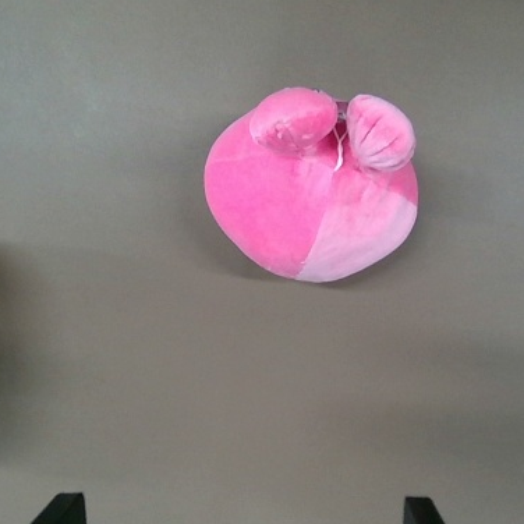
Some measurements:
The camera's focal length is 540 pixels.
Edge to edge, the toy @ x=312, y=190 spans 7.0 in.
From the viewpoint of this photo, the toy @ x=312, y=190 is 15.7 in away.
